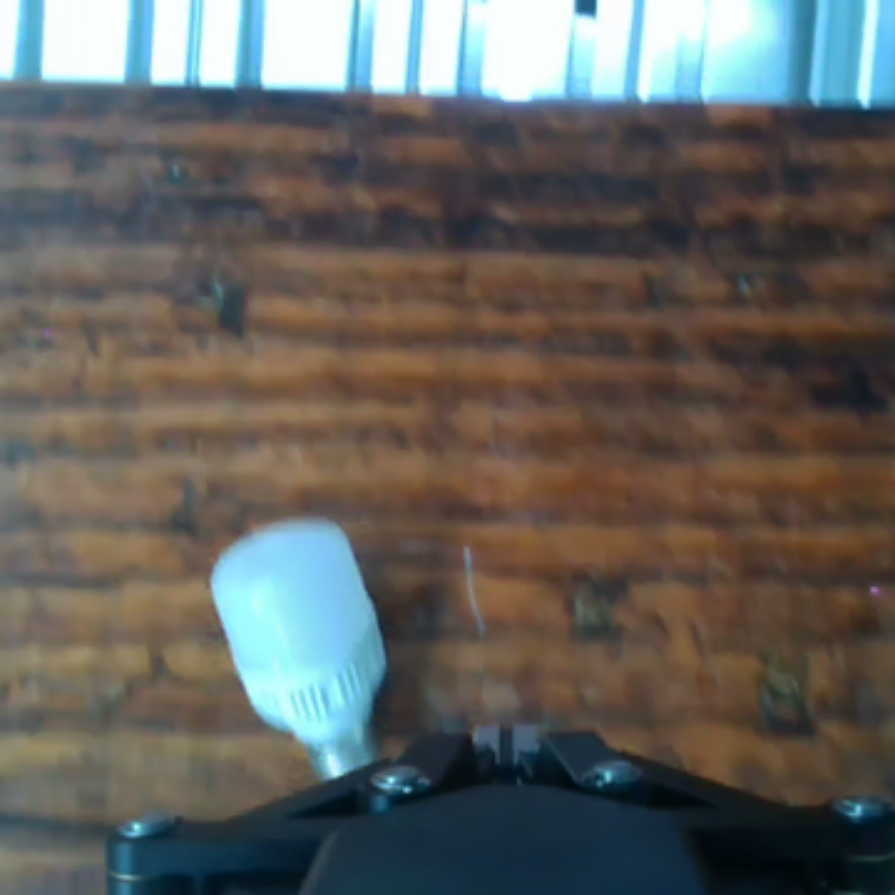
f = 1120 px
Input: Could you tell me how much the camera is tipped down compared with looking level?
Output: ~81°
